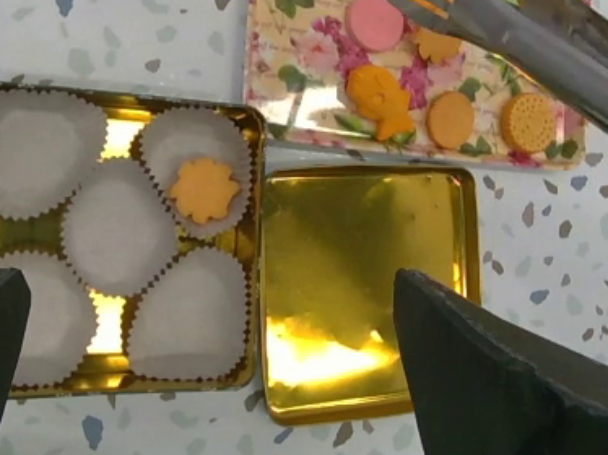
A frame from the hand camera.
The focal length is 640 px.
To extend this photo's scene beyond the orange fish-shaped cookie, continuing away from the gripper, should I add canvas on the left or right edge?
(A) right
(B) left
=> A
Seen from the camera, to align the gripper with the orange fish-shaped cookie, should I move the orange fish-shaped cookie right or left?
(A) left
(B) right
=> A
